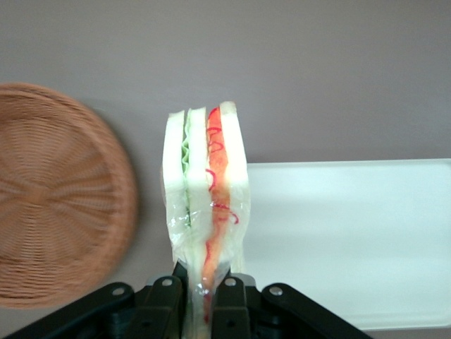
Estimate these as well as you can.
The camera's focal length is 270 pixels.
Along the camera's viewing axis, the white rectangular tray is 421 mm out.
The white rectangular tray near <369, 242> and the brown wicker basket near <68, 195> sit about 455 mm from each other.
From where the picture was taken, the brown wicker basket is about 390 mm away.
